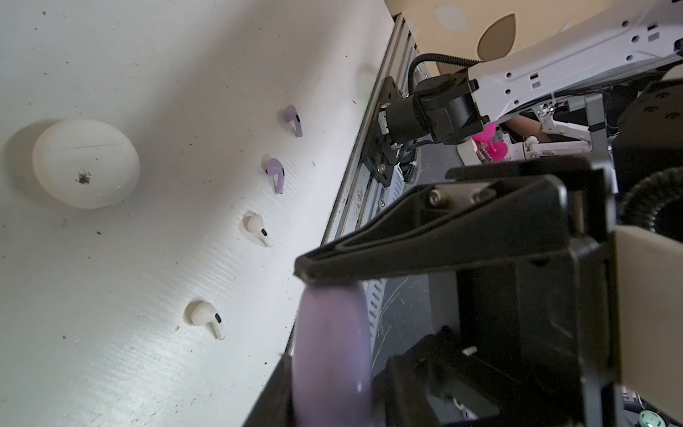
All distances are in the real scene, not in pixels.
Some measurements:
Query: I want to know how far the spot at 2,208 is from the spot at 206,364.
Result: 0.146 meters
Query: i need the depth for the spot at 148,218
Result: 0.208 meters
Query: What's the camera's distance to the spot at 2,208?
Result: 0.157 meters
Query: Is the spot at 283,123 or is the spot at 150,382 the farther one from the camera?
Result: the spot at 283,123
